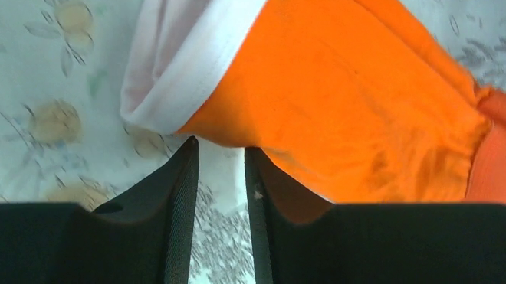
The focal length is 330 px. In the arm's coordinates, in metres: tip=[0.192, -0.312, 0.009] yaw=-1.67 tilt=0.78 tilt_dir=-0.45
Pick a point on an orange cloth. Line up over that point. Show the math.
Orange cloth: at (332, 96)
Where the gripper would land: (222, 145)
Gap right in the picture ≈ 0.058 m
Gap up in the picture ≈ 0.020 m
Picture right, in the arm's axes = (cos(yaw), sin(yaw)) = (cos(-1.67), sin(-1.67)) = (-0.099, -0.995)
Picture up, in the arm's axes = (-sin(yaw), cos(yaw)) = (0.995, -0.099)
Move = gap right * picture right + gap up * picture up = 0.058 * (-0.099, -0.995) + 0.020 * (0.995, -0.099) = (0.014, -0.060) m
Goal = tip + move = (0.192, -0.312) + (0.014, -0.060) = (0.206, -0.372) m
Length of the move = sqrt(0.014^2 + (-0.060)^2) = 0.062 m
Lined up to begin with (within 0.02 m)? 0.062 >= 0.02, so no
